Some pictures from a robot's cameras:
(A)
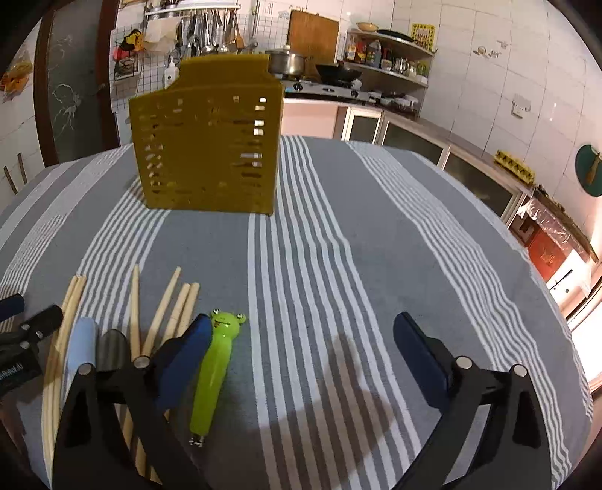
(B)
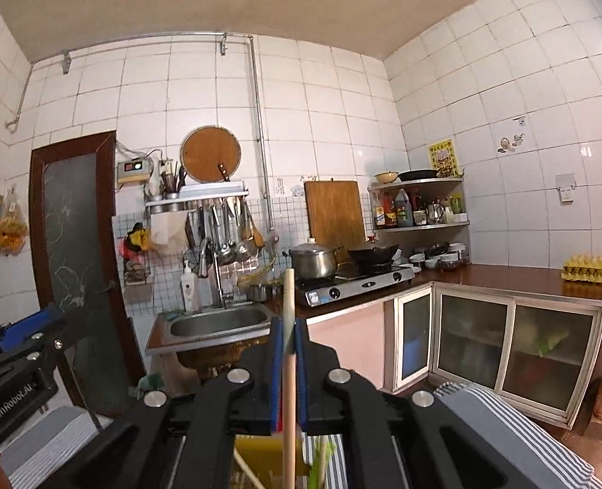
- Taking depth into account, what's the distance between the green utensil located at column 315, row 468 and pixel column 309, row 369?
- ~217 millimetres
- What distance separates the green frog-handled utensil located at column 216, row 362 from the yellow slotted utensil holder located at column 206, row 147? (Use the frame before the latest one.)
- ~176 millimetres
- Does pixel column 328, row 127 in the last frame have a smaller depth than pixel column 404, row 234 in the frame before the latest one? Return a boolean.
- False
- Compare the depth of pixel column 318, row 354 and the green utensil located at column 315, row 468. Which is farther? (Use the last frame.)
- The green utensil located at column 315, row 468
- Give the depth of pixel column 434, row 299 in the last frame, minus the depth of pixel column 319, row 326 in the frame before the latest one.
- 1305 millimetres
